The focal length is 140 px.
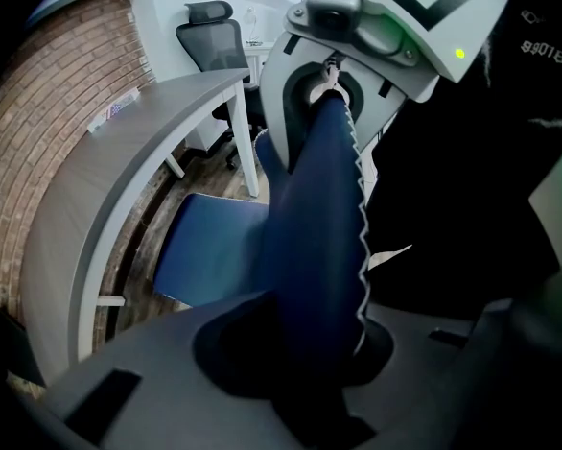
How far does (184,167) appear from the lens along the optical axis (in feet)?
3.570

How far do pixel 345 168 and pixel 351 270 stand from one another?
0.167 ft

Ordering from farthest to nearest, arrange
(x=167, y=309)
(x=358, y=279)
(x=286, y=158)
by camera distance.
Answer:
(x=167, y=309) > (x=286, y=158) > (x=358, y=279)

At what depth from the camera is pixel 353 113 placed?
0.258 ft

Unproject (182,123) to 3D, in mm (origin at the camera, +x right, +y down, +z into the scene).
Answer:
(-216, -218, 242)

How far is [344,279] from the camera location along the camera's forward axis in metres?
0.063

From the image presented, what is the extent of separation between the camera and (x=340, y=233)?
2.78 inches

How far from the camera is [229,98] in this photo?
371 millimetres

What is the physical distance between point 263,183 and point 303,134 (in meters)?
0.978

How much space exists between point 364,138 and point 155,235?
1.261 meters

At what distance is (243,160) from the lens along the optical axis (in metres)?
0.695

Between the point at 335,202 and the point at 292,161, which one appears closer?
the point at 335,202

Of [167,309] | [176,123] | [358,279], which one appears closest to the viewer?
[358,279]

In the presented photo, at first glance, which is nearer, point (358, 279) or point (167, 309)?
point (358, 279)

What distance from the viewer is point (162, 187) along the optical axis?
3.092 feet

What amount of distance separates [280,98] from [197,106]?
31.9cm

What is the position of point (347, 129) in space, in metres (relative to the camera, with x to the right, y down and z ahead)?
(0.040, -0.058, 0.072)

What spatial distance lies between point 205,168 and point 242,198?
0.467m

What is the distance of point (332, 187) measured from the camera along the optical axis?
3.16 inches

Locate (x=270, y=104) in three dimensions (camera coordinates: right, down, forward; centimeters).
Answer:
(-0.9, -8.9, 8.7)

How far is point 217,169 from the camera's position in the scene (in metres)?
1.092

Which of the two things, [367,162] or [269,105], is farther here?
[367,162]
